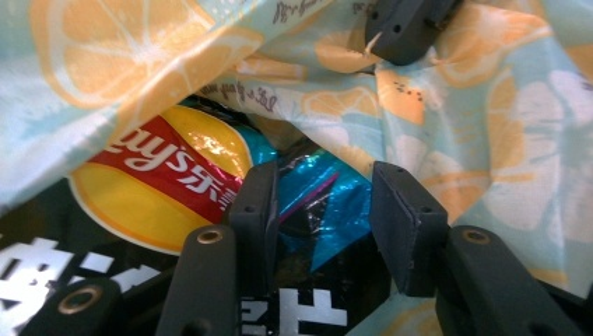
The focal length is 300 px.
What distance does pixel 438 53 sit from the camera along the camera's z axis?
14.0 cm

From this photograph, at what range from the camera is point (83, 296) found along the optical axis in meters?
0.056

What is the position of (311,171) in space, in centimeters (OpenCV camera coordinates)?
(0.6, 0.1, 12.7)

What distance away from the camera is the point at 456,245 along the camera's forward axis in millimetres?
67

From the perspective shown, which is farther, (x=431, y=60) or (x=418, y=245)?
(x=431, y=60)

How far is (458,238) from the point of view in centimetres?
6.9

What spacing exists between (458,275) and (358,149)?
52mm

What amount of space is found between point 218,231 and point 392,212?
0.153ft

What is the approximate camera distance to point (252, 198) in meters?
0.080

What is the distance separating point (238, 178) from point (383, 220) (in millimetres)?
55

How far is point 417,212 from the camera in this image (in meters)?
0.073

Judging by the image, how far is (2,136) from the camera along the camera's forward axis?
9.0 cm

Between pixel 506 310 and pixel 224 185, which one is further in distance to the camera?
pixel 224 185

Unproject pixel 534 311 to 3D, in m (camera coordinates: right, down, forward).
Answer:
(0.039, 0.024, 0.050)

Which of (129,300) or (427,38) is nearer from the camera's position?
(129,300)

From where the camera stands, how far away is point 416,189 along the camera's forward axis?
3.30 inches

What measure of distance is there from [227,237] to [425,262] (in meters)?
0.049

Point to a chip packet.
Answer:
(161,182)
